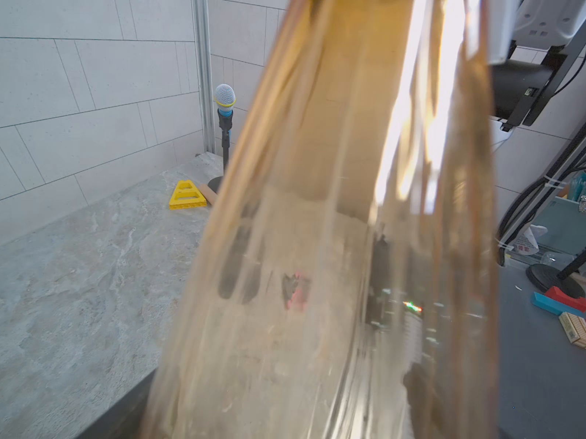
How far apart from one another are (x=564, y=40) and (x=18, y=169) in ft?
2.958

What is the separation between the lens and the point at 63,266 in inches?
17.85

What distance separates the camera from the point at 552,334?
0.502 meters

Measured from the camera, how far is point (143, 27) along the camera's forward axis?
0.637 metres

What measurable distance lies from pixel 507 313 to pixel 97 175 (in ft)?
3.382

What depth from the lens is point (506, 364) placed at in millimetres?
434

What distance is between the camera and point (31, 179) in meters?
0.534

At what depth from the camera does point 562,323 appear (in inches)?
20.53

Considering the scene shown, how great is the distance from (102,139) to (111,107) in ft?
0.261

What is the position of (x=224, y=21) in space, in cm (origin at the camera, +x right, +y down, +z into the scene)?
(-20.3, -54.7, 75.1)

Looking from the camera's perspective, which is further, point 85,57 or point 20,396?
point 85,57

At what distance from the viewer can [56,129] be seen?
545 millimetres

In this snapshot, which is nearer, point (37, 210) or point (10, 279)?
point (10, 279)

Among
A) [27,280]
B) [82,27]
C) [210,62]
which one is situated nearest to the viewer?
[27,280]

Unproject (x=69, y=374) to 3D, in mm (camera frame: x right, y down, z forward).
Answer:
(-308, 199, 328)

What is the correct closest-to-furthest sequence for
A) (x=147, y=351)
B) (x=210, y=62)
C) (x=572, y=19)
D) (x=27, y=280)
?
(x=572, y=19) → (x=147, y=351) → (x=27, y=280) → (x=210, y=62)

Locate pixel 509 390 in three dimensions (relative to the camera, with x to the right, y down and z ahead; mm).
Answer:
(362, 267, 398)

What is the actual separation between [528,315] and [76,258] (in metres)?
0.946

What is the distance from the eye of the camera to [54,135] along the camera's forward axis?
547 millimetres

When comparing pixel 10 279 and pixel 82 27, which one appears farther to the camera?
pixel 82 27

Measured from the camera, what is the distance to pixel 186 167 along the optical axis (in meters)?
0.810

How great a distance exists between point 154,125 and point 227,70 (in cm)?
28.4

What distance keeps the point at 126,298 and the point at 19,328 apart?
138mm
